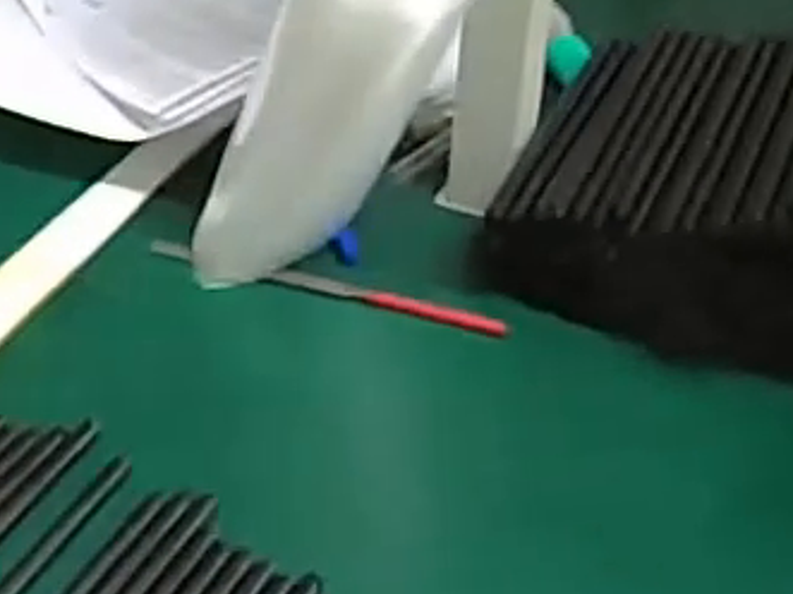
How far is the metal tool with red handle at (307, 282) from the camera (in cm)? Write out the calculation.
Endpoints: (152, 246), (507, 330)
Actual span ≈ 15.5 cm
Span in pixels = √((507 − 152)² + (330 − 246)²) = 365 px
Focal length ≈ 1350 px
Distance from the camera = focal length × actual span / span in pixels = 1350 × 15.5 / 365 = 57.3 cm
